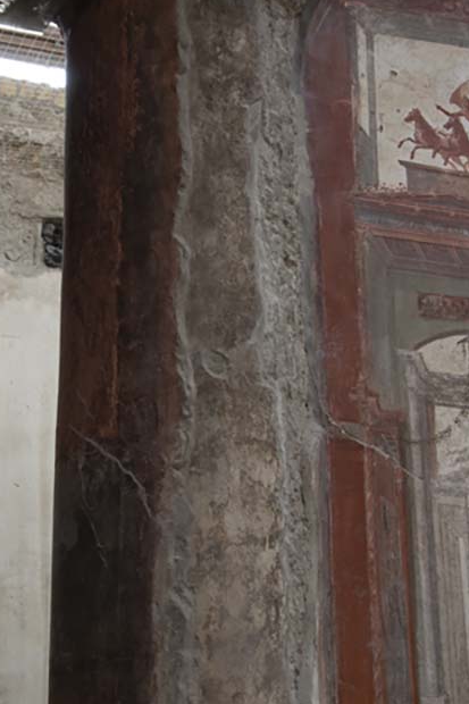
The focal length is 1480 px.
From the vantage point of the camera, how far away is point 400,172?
9.98 feet

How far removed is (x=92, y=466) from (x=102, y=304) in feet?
1.00

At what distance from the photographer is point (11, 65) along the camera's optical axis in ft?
22.2

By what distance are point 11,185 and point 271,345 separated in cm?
410

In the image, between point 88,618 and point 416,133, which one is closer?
point 88,618

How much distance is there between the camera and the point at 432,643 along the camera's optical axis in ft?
9.00

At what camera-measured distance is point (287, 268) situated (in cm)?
281

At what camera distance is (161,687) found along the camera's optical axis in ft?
7.99

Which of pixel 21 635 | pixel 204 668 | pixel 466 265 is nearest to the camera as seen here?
pixel 204 668

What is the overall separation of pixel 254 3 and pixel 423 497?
3.34ft

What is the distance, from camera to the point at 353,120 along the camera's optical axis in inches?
120

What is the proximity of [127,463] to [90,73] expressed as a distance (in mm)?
814

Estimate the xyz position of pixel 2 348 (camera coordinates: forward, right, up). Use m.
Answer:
(6.38, -1.01, 0.02)

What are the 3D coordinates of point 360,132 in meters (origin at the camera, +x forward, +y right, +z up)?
(3.05, 0.26, 0.45)

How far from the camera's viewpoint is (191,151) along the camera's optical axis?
2.77m

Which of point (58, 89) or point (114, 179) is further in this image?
point (58, 89)

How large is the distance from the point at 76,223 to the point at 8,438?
140 inches

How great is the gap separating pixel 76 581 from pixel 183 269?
59 centimetres

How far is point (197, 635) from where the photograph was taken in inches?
97.4

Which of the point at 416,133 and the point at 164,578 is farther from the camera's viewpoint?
the point at 416,133

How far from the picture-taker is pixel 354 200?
2986mm

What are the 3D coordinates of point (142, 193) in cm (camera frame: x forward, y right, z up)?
(275, -17, 30)

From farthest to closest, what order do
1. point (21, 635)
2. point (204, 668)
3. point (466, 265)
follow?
1. point (21, 635)
2. point (466, 265)
3. point (204, 668)
